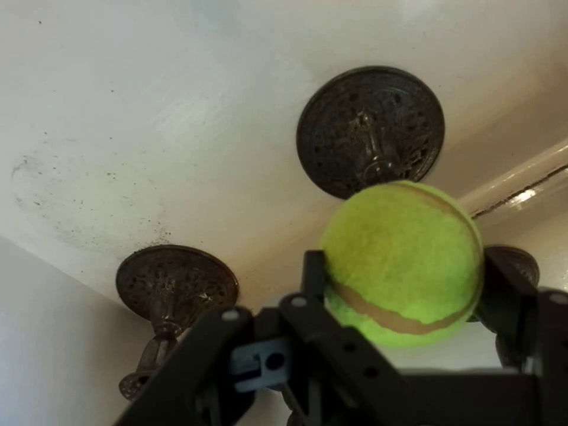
Input: In this image, which is closer: the spot at column 57, row 99 or the spot at column 283, row 206? Use a full sentence.
Output: Between the spot at column 57, row 99 and the spot at column 283, row 206, the one closer to the camera is the spot at column 57, row 99.
Input: Distance between the spot at column 276, row 299 and the spot at column 165, row 197 please
Use a full sentence.
Output: The spot at column 165, row 197 lies at a distance from the spot at column 276, row 299 of about 128 millimetres.
Input: What is the distance between the camera and the spot at column 165, row 197? Use a full sentence.
Output: The picture puts the spot at column 165, row 197 at a depth of 299 millimetres.
Input: Need the camera-distance difference: the spot at column 276, row 299 minus the spot at column 282, row 71. Use a full sentence.
Output: The spot at column 276, row 299 is farther from the camera than the spot at column 282, row 71 by 123 millimetres.
